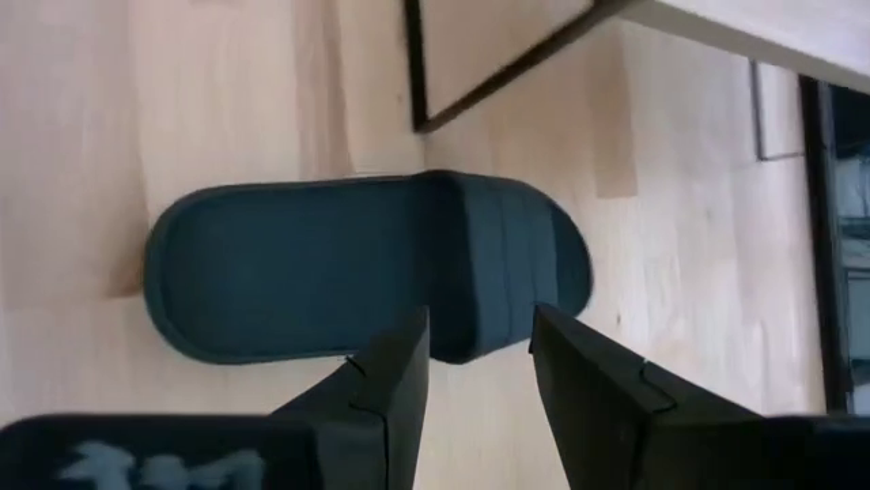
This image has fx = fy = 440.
Which way to the black slide @ column 294, row 266 from the tool tip, left or right?
=> Left.
Advance the TCP 6 in along its approach direction: would it remain short of the black slide @ column 294, row 266?
=> No.
